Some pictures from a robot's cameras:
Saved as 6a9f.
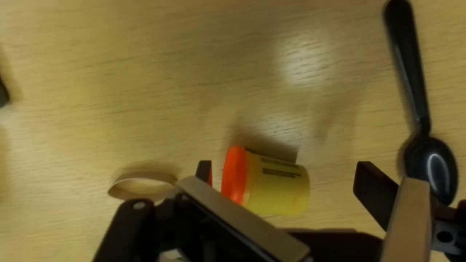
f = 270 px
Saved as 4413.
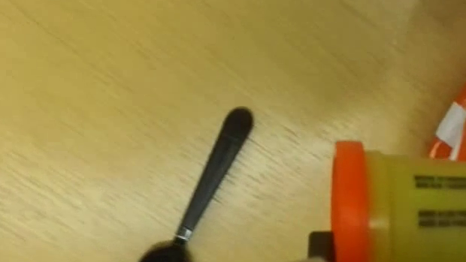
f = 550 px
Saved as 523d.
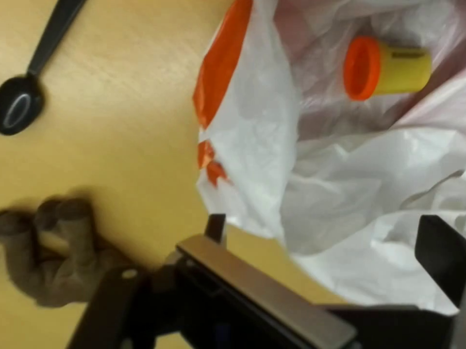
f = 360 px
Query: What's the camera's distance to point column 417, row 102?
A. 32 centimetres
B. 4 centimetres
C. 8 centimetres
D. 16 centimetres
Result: A.
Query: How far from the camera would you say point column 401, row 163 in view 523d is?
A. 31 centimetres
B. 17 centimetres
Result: A.
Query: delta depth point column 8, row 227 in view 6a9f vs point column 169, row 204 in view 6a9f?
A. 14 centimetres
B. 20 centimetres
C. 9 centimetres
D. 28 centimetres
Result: A.
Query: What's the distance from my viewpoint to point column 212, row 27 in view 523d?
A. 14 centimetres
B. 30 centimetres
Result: B.
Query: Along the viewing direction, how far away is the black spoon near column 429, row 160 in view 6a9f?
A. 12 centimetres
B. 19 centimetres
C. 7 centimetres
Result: B.
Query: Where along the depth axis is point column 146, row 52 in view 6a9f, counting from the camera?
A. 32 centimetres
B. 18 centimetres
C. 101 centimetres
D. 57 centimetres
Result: B.
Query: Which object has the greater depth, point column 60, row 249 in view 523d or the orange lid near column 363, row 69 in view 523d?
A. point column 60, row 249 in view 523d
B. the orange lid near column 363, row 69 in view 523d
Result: A.
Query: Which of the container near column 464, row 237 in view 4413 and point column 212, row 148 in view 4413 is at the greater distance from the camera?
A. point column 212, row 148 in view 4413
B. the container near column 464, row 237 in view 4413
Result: A.
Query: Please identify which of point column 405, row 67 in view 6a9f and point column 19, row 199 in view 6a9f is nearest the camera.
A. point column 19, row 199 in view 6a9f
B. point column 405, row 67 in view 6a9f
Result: B.
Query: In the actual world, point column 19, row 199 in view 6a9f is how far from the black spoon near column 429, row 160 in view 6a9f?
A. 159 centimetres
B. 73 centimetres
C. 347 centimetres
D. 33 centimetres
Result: D.
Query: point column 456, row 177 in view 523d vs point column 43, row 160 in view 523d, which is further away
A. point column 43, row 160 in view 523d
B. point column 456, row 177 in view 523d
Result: A.
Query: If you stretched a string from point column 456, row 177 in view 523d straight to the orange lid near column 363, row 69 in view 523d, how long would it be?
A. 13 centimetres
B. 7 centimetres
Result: A.
